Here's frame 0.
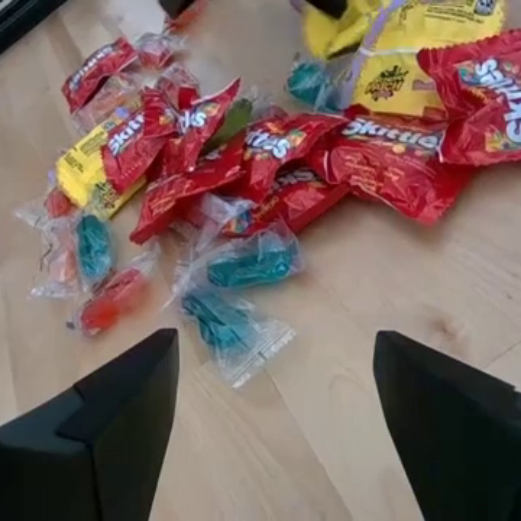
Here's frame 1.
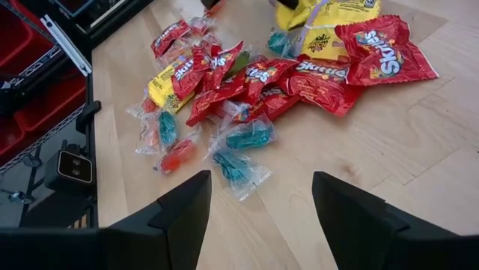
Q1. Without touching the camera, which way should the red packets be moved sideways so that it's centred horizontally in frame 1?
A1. left

